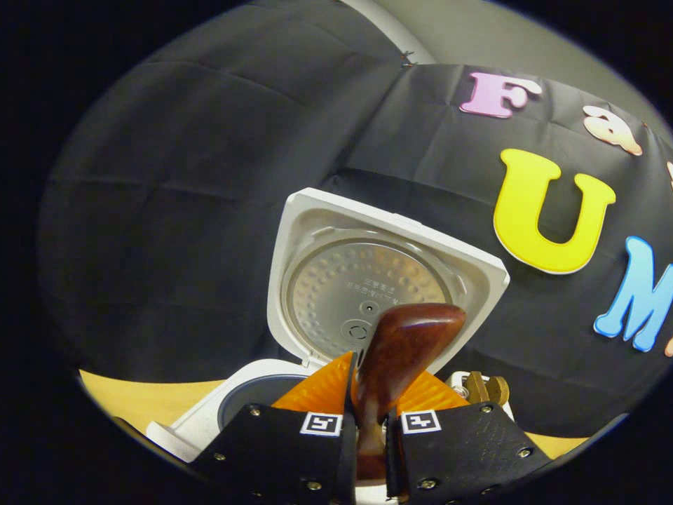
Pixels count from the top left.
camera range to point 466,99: 49.9 cm
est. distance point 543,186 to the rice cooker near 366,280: 51.9 cm
